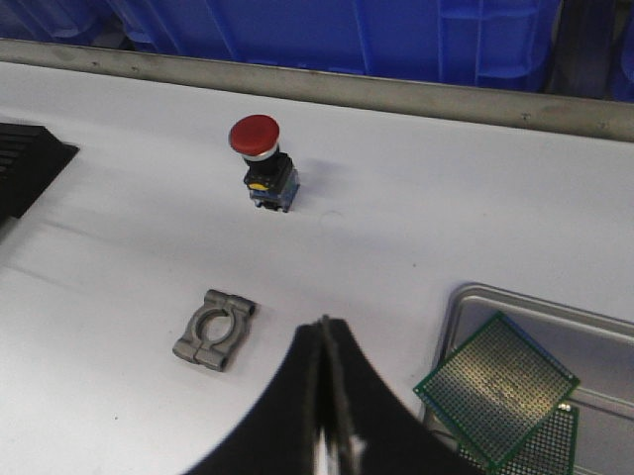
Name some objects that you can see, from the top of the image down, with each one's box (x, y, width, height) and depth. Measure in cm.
blue plastic bin: [108, 0, 452, 90]; 36.6 cm
blue plastic bin: [610, 7, 24, 95]; 37.1 cm
black ridged plastic part: [0, 124, 78, 95]; 46.5 cm
gray tray: [421, 284, 213, 191]; 30.0 cm
gray metal bracket: [172, 289, 85, 82]; 33.6 cm
green perforated board: [414, 313, 165, 159]; 29.6 cm
green perforated board: [458, 404, 121, 71]; 27.2 cm

